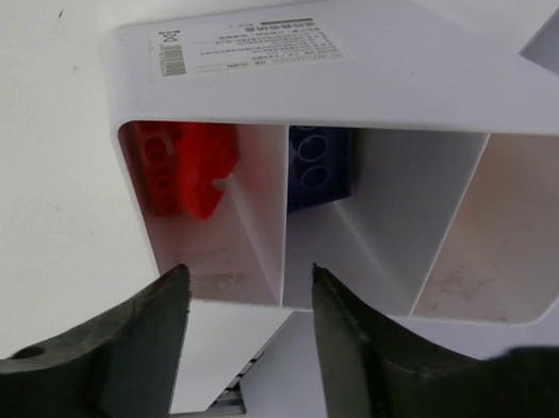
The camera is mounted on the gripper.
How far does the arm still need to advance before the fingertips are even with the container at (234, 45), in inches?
2.6 in.

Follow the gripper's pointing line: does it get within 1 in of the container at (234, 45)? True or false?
False.

